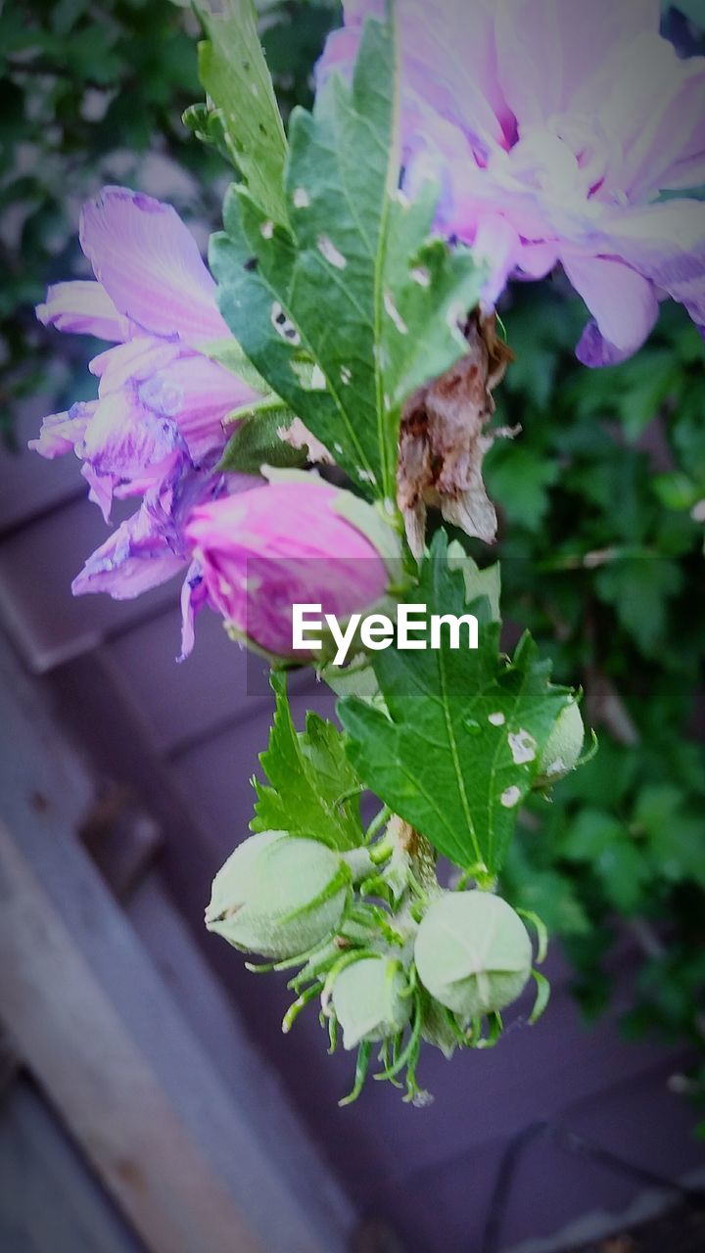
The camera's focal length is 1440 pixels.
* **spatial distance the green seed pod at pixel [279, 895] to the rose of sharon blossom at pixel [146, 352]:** 3 inches
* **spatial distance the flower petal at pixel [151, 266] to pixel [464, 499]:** 2 inches
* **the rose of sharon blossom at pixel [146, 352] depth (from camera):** 9 inches
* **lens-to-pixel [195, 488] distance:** 9 inches
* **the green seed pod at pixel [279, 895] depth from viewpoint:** 8 inches
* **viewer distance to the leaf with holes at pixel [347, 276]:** 8 inches
